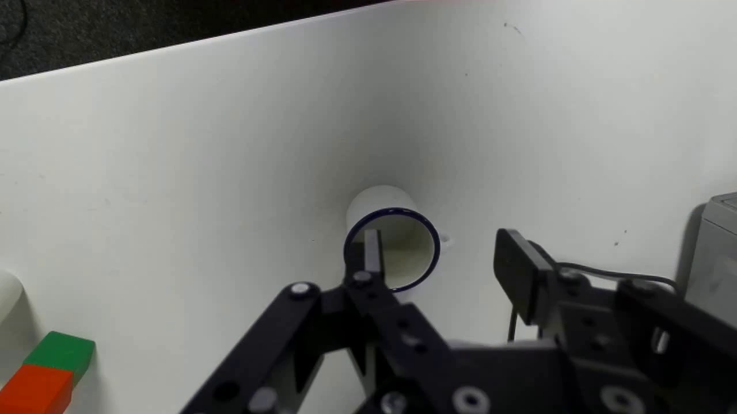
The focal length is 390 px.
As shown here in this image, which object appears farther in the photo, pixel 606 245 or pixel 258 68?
pixel 606 245

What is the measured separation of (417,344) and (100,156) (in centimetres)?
41.7

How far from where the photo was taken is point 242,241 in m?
0.444

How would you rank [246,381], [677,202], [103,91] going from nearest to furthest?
[246,381], [103,91], [677,202]

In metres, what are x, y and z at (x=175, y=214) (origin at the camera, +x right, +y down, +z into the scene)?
(-0.201, 0.009, 0.425)

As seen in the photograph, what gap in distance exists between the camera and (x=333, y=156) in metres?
0.413

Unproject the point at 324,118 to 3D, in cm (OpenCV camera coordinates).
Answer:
(-3.8, -8.9, 39.7)

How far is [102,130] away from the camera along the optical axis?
383mm

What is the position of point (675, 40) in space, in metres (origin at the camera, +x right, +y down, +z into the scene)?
(0.312, -0.166, 0.394)

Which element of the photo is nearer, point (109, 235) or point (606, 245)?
point (109, 235)

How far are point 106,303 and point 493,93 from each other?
1.617 ft

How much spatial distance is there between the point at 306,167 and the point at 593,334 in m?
0.351

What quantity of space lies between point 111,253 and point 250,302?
162 millimetres

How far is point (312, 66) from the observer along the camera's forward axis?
1.233 feet

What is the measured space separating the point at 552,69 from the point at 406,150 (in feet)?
0.542

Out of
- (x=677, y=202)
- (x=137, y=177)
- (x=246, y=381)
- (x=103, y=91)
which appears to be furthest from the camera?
(x=677, y=202)

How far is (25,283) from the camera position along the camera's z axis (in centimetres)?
44.4

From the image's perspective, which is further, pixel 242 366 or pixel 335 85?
pixel 335 85

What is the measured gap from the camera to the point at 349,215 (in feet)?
1.387

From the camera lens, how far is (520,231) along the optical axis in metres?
0.469

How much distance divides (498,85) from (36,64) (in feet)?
4.448

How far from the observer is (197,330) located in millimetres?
489

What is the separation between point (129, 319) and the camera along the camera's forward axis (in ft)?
1.554
